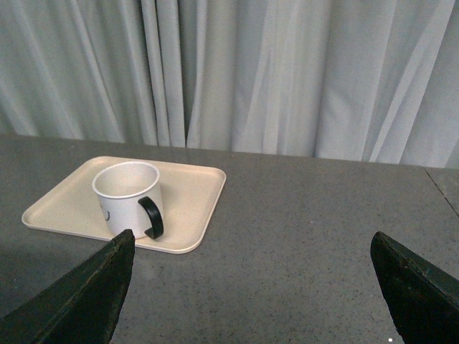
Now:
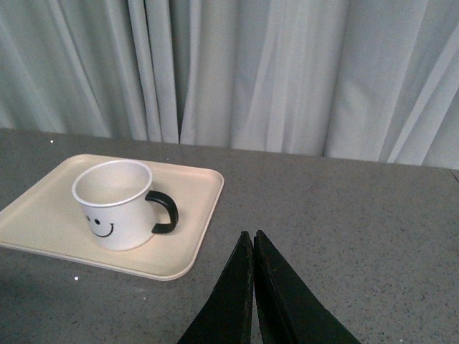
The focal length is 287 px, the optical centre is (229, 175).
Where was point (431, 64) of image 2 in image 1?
[399, 76]
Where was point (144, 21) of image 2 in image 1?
[157, 41]
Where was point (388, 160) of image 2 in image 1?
[370, 160]
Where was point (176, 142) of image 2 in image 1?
[183, 146]
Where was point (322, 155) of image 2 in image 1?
[312, 156]
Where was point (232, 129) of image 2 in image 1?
[232, 134]
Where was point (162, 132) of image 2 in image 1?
[170, 137]
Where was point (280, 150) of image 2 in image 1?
[275, 152]
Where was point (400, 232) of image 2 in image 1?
[376, 217]
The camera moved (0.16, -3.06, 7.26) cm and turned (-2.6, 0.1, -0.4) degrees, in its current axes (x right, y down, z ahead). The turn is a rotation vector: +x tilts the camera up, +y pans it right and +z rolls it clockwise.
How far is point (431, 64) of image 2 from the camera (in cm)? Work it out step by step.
Same point in image 1: (399, 76)
Lens distortion: small
Corrected for the turn = (399, 76) rotated by (2.6, -0.1, 0.4) degrees = (402, 63)
Shift in x = 402 - 431 = -29 px
Pixels from centre = 402 - 229 = 173 px
Depth = (focal length × move right - pixels from centre × move ahead) / shift = (287 × 0.16 - 173 × 7.26) / (-29) = (45.92 - 1255.98) / (-29) = -1210.06 / (-29) = 41.7 cm
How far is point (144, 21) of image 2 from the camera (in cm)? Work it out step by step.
Same point in image 1: (157, 41)
Lens distortion: small
Corrected for the turn = (157, 41) rotated by (2.6, -0.1, 0.4) degrees = (156, 24)
Shift in x = 156 - 144 = 12 px
Pixels from centre = 156 - 229 = -73 px
Depth = (focal length × move right - pixels from centre × move ahead) / shift = (287 × 0.16 - (-73) × 7.26) / 12 = (45.92 - (-529.98)) / 12 = 575.9 / 12 = 48.0 cm
